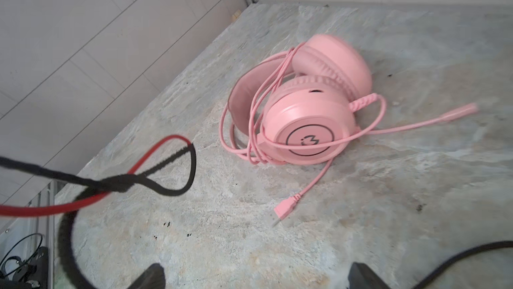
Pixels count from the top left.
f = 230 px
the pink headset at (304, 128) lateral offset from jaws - Right: 5 cm.
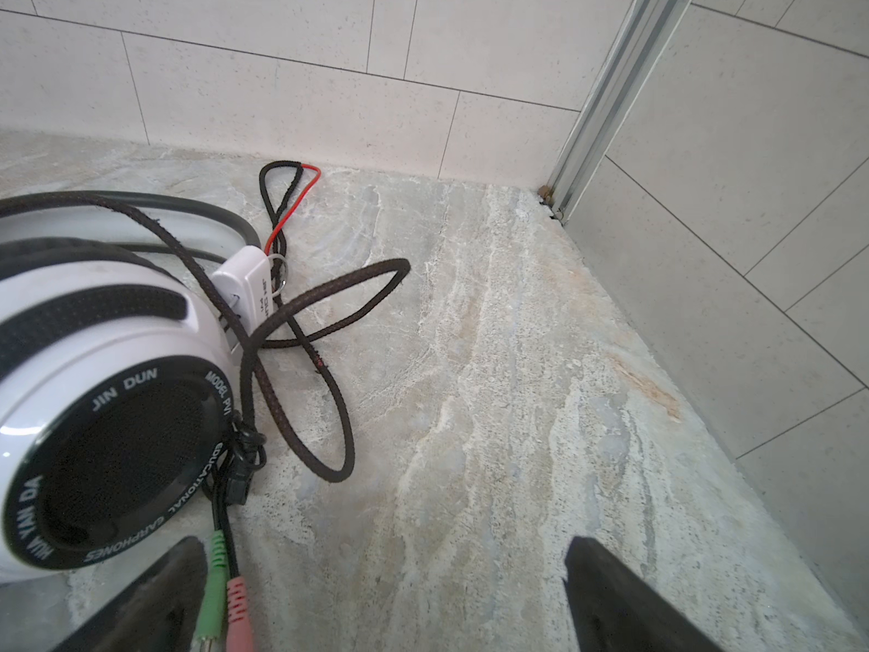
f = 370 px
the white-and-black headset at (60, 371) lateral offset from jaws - Left: 8 cm.
